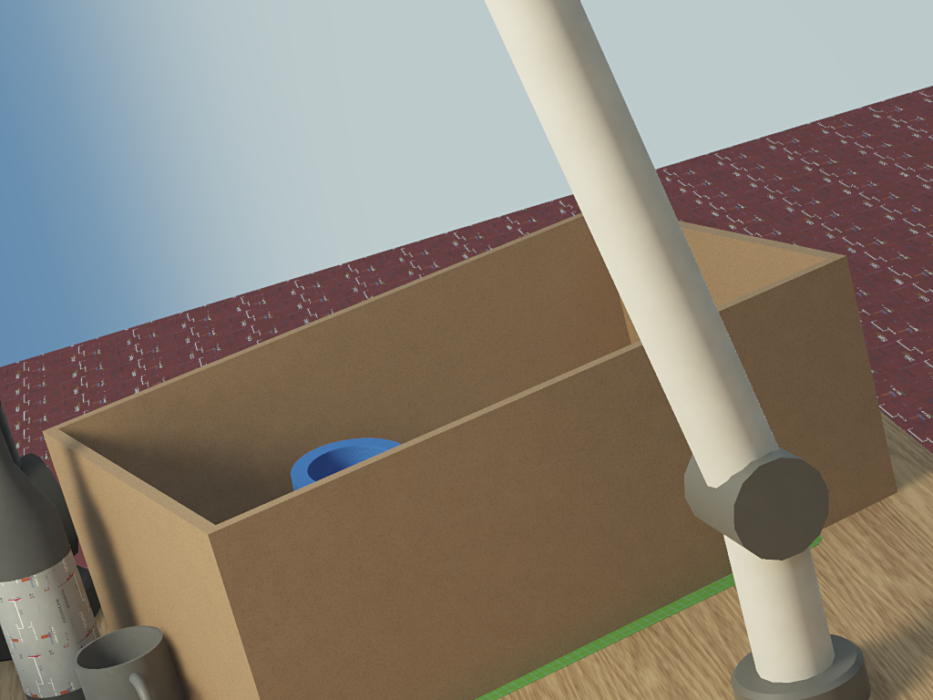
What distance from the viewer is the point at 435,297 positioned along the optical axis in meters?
2.23

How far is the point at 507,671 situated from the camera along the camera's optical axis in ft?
6.15

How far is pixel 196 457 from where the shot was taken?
7.028ft

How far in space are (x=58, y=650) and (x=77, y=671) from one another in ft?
0.15

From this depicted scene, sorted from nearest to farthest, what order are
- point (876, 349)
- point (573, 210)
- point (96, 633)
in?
point (96, 633), point (876, 349), point (573, 210)

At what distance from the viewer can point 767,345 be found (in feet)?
6.37

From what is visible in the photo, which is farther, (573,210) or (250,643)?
(573,210)

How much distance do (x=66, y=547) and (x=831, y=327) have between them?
0.67 m

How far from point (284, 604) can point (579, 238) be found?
65.2 centimetres

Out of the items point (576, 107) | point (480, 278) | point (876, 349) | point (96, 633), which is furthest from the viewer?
point (876, 349)

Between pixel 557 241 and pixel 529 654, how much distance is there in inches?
21.02

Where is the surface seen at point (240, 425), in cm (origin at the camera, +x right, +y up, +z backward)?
(-20.8, -6.9, -215.7)

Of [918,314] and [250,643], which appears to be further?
[918,314]

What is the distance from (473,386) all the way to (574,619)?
1.378ft

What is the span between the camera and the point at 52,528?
1.96 metres

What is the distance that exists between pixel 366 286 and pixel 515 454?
462.6cm

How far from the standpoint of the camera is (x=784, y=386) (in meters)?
1.96

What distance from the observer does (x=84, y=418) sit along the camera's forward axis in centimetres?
208.6

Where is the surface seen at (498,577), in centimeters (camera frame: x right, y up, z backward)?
(2.6, -18.0, -185.6)

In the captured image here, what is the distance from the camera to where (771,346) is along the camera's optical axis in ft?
6.38

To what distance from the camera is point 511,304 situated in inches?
89.40

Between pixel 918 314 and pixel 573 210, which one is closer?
pixel 918 314

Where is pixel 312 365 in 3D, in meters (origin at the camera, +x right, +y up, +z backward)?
(-0.144, -0.015, -2.182)
